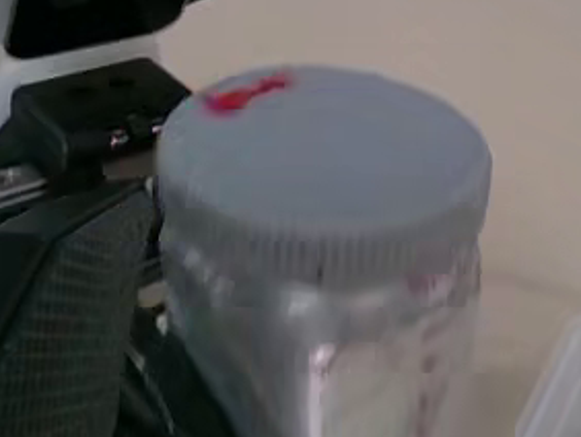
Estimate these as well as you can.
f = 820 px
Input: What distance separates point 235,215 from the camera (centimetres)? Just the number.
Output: 11.3
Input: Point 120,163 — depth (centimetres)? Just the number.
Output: 17.8
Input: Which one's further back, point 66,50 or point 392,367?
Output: point 66,50
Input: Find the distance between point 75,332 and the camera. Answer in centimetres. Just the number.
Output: 8.0
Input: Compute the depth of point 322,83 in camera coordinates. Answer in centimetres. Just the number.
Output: 14.4
